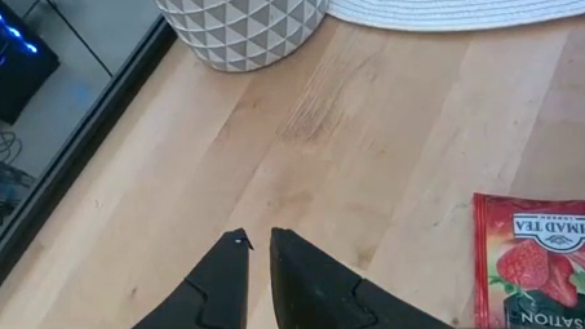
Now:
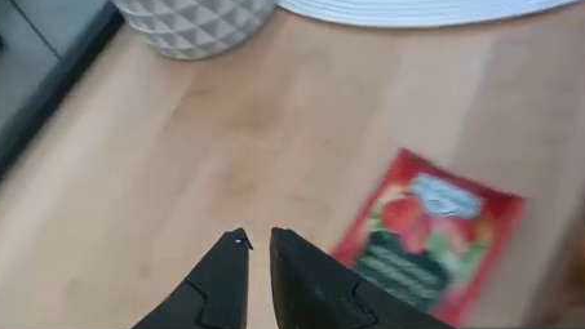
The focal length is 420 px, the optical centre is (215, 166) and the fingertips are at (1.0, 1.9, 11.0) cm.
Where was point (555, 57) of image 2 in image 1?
out of view
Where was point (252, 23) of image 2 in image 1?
[302, 33]
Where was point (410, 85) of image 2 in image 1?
[470, 91]
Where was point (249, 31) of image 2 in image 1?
[299, 41]
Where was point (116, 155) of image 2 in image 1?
[170, 166]
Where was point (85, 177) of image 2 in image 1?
[140, 188]
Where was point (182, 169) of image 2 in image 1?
[235, 180]
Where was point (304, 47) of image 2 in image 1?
[355, 55]
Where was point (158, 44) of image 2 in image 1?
[209, 58]
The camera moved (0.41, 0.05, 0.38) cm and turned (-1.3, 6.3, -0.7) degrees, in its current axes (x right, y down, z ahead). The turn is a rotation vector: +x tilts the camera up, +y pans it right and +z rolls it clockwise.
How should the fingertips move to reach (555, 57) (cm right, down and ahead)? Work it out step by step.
In image 1: out of view, so can't triangulate
Estimated depth ≈ 23.6 cm
Right of the camera ≈ 19.4 cm
Down from the camera ≈ -6.3 cm
Offset = (right, down, depth) − fingertips = (19.4, -6.3, 23.6) − (1.0, 1.9, 11.0) = (18.4, -8.2, 12.6) cm
Between the fingers? no
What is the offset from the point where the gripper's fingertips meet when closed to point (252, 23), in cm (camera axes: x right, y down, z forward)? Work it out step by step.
In image 1: (302, 33)
Lens distortion: small
Corrected for the turn = (302, 33) rotated by (1.3, -6.3, 0.7) degrees = (257, 26)
Disparity in x = 257 − 252 = 5 px, too small to triangulate
Estimated depth ≈ 32.1 cm
Right of the camera = (x − centre x) × depth ÷ focal length = (252 − 215) × 32.1 ÷ 420 = 2.8 cm
Down from the camera = (y − centre y) × depth ÷ focal length = (23 − 166) × 32.1 ÷ 420 = -10.9 cm
Offset = (right, down, depth) − fingertips = (2.8, -10.9, 32.1) − (1.0, 1.9, 11.0) = (1.8, -12.8, 21.1) cm
Between the fingers? no
